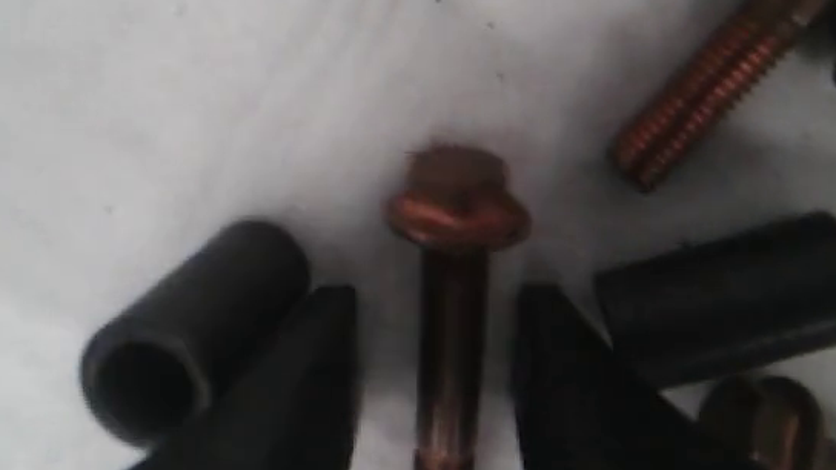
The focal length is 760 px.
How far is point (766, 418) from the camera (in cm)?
10.4
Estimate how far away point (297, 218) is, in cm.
11.8
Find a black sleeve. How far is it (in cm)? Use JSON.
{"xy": [189, 327], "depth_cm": 8.8}
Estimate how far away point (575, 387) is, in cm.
8.6
